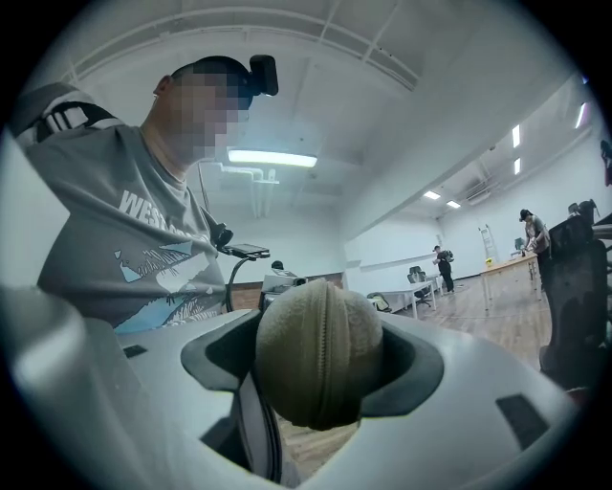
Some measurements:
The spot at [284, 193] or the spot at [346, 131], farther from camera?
spot at [284, 193]
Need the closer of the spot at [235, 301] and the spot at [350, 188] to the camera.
spot at [235, 301]
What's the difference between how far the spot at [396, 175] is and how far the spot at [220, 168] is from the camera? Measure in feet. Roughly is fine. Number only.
1
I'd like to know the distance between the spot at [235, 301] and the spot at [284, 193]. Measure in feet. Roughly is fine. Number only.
8
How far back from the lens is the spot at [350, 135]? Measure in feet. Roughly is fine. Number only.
7
